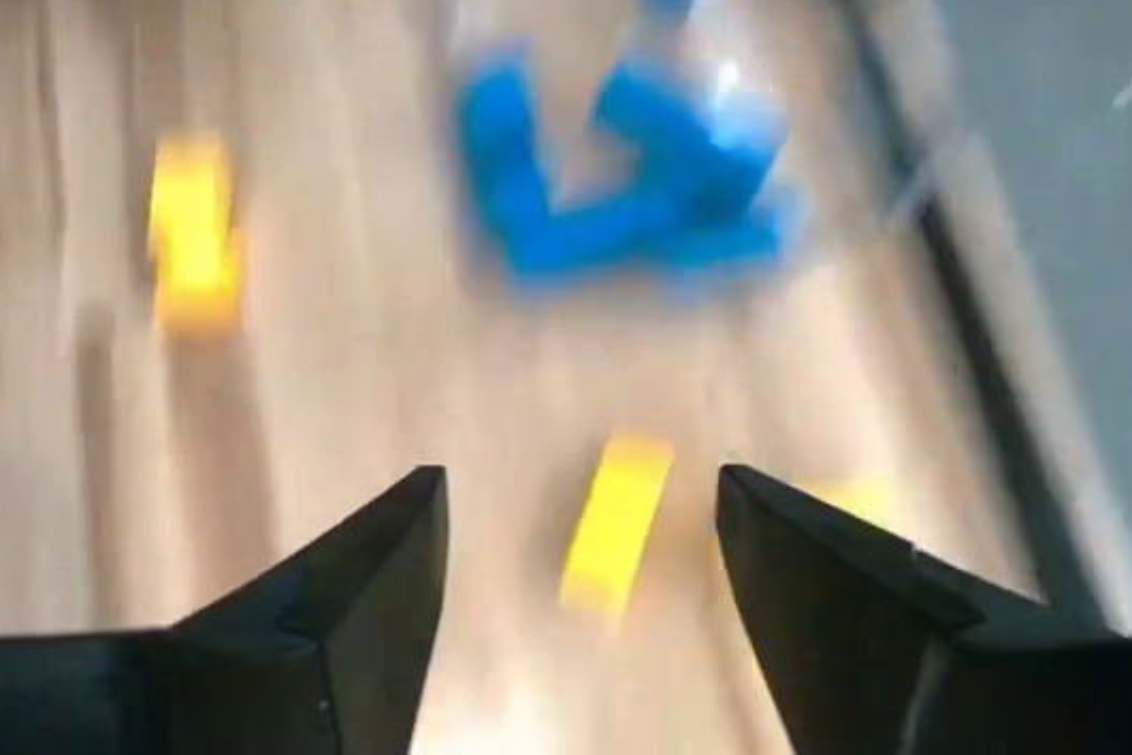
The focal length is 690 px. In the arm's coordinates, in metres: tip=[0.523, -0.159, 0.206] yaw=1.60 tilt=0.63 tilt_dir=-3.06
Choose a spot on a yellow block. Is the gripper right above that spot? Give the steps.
Yellow block: at (595, 576)
Going straight down, the gripper lands at: (572, 540)
Gap right in the picture ≈ 0.010 m
Gap up in the picture ≈ -0.015 m
Picture right, in the arm's axes = (cos(yaw), sin(yaw)) = (cos(1.60), sin(1.60)) = (-0.029, 1.000)
Picture up, in the arm's axes = (-sin(yaw), cos(yaw)) = (-1.000, -0.029)
Move = gap right · picture right + gap up · picture up = 0.010 · (-0.029, 1.000) + (-0.015) · (-1.000, -0.029) = (0.015, 0.010) m
Target = tip + move = (0.523, -0.159) + (0.015, 0.010) = (0.538, -0.149) m
Distance to move = √(0.015² + 0.010²) = 0.018 m
Lined up (within 0.02 m)? 0.018 < 0.02, so yes
